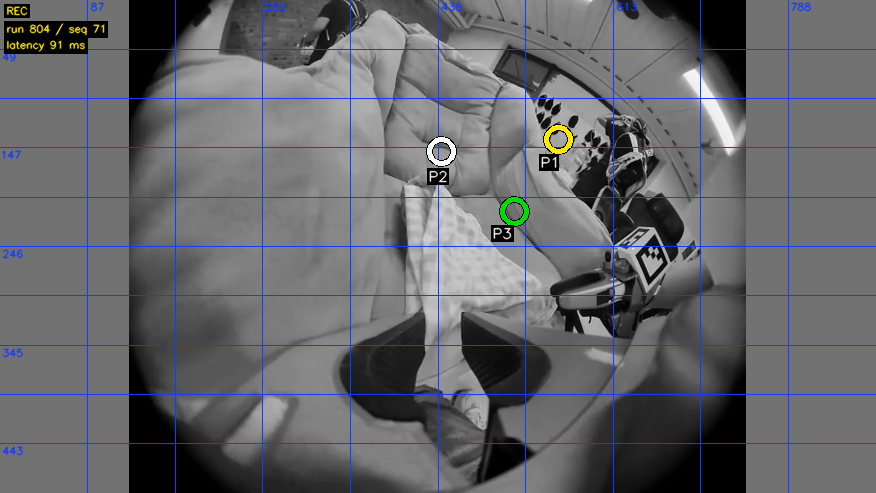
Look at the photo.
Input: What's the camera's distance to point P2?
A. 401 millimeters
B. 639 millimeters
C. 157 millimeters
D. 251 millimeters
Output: A. 401 millimeters
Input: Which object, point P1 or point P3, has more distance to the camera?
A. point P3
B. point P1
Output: B. point P1
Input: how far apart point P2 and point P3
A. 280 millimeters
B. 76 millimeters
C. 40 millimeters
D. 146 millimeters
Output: A. 280 millimeters
